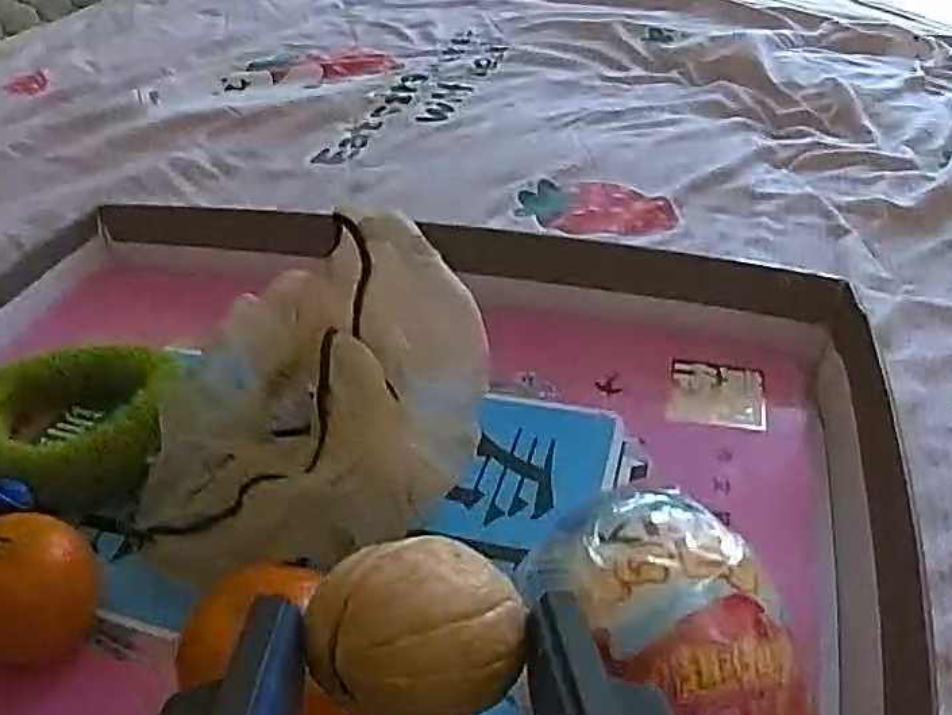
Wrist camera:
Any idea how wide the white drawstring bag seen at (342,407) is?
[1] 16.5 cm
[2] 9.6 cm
2
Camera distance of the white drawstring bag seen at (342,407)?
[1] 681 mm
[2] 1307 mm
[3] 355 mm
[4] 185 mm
4
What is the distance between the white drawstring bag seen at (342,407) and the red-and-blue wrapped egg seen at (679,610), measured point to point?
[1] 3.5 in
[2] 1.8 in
1
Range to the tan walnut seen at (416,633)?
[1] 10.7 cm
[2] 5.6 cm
1
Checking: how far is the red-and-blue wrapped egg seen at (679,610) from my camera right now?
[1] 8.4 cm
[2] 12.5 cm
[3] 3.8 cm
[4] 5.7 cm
2
